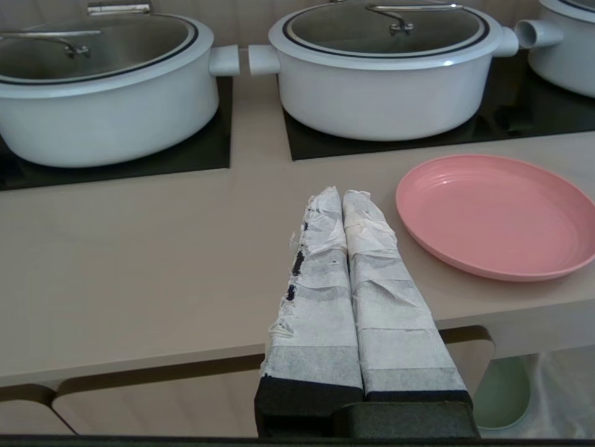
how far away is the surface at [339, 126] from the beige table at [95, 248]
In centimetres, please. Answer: 34.0 cm
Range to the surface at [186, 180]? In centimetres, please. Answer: 51.5 cm
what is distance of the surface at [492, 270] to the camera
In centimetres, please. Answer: 33.9 cm
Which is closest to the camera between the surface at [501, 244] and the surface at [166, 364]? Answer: The surface at [166, 364]
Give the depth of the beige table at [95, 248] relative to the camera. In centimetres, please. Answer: 42.7 cm
